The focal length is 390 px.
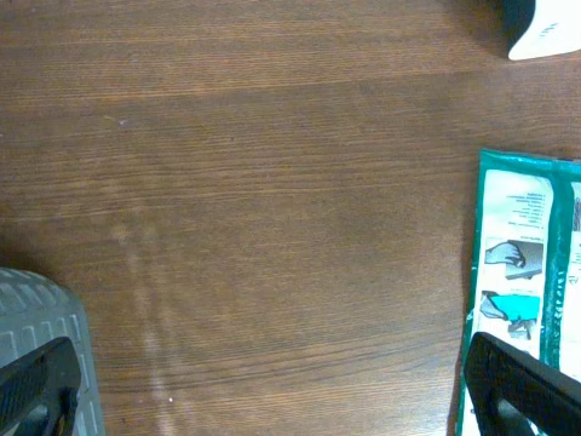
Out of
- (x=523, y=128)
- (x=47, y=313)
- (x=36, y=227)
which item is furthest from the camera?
(x=523, y=128)

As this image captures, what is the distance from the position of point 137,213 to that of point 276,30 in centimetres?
22.1

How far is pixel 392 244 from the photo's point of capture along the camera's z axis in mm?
369

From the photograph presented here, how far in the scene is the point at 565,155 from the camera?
0.389m

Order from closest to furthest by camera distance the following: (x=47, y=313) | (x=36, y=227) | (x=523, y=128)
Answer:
1. (x=47, y=313)
2. (x=36, y=227)
3. (x=523, y=128)

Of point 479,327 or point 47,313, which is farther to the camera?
point 479,327

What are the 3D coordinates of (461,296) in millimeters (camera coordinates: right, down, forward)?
(158, 72, 368)

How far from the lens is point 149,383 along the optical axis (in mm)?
341

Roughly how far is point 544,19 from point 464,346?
294mm

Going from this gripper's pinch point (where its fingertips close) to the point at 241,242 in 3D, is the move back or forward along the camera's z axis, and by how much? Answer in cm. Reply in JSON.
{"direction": "forward", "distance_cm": 26.4}

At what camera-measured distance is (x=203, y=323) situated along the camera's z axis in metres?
0.349

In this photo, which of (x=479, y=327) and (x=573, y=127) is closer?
(x=479, y=327)

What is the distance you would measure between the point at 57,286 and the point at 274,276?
0.589 feet

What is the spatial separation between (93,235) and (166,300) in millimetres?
90

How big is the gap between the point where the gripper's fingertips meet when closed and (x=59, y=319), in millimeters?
237

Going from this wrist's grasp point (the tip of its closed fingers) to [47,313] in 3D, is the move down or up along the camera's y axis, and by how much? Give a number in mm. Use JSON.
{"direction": "down", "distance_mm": 29}

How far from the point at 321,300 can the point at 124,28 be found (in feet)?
1.054

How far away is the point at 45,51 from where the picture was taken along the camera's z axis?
365 millimetres

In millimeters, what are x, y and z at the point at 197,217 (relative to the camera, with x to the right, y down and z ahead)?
(-85, -1, 359)

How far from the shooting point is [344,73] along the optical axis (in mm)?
383

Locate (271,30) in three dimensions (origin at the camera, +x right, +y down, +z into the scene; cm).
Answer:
(-1.9, -18.3, 38.3)

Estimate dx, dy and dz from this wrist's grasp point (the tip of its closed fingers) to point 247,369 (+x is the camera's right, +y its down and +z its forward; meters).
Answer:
(-0.034, 0.101, 0.253)

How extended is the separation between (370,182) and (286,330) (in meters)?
0.157

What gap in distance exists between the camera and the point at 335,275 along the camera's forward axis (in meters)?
0.362

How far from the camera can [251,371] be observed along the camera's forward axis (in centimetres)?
34.8

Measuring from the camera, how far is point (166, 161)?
14.26 inches

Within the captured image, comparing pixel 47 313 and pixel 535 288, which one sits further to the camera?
pixel 535 288
